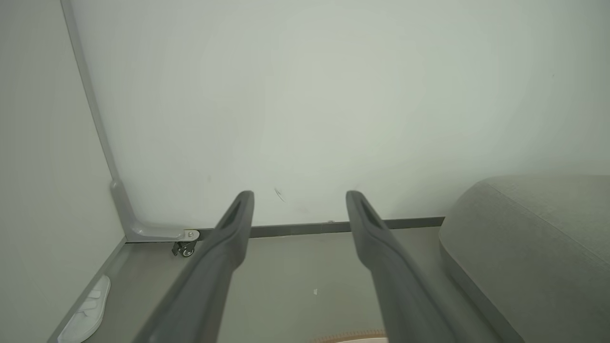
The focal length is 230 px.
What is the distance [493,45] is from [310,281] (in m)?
0.828

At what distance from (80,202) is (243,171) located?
374 millimetres

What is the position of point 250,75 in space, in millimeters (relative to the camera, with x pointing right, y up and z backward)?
(-135, 221, -578)

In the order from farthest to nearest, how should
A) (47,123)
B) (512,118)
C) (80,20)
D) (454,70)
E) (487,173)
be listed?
(487,173) > (512,118) > (454,70) > (80,20) > (47,123)

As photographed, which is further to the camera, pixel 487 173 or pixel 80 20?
pixel 487 173

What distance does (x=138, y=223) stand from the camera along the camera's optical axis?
658mm

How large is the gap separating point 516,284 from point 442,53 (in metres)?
0.569

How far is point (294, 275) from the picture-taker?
2.195ft

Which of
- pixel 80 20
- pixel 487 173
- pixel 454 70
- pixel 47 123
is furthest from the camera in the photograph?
pixel 487 173

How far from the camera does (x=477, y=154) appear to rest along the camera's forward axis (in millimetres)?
778

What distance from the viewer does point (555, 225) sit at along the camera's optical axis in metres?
0.419

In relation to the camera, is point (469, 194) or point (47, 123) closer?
point (47, 123)

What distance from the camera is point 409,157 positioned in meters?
0.750

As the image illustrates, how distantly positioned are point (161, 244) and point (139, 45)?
573 millimetres

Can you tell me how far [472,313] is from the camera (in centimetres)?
59.1

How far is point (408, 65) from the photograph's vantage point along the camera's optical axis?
0.616 meters

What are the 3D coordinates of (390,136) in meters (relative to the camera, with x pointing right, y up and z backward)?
(0.257, 0.087, -0.706)

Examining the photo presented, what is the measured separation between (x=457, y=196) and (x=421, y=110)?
1.317 ft

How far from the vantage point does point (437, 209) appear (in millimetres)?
874

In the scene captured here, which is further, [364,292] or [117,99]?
[364,292]

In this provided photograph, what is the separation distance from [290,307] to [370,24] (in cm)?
72.8

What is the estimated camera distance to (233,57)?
0.555m

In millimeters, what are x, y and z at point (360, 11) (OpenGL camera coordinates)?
(132, 364, -547)
